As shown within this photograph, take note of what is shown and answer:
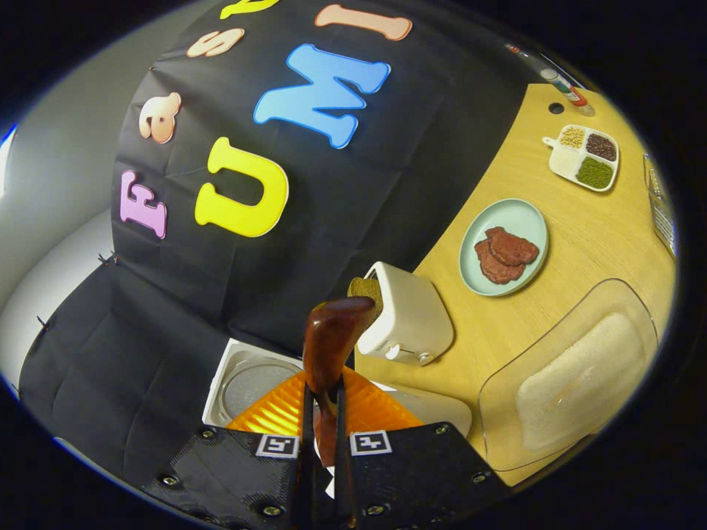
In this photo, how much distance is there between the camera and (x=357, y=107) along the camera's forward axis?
0.491 m

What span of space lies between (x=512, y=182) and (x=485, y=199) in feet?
0.334

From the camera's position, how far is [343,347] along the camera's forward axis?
96mm

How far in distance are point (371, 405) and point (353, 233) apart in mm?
646

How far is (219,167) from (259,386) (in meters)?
0.687

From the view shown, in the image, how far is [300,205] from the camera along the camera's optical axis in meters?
0.661

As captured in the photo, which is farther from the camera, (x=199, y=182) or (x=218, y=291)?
(x=218, y=291)

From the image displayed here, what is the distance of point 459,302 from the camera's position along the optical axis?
1.613 ft

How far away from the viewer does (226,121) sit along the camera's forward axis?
1.645 feet

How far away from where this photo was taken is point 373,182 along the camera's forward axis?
620mm

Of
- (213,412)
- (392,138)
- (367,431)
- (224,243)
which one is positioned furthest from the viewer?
(224,243)

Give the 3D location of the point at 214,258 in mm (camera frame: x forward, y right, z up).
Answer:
(737, -488, 30)

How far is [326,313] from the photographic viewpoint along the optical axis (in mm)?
89

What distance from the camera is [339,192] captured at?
2.101ft

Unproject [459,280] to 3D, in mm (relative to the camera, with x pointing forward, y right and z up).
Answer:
(522, 252, -41)

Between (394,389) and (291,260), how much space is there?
575 mm

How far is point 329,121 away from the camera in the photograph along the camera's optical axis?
0.519 meters

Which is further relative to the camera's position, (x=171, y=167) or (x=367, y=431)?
(x=171, y=167)

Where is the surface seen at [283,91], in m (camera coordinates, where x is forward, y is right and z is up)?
(0.458, -0.168, 0.543)

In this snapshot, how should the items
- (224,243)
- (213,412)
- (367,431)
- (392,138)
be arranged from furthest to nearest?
1. (224,243)
2. (392,138)
3. (213,412)
4. (367,431)

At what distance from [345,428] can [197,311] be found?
1041 millimetres

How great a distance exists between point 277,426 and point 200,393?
3.896 ft
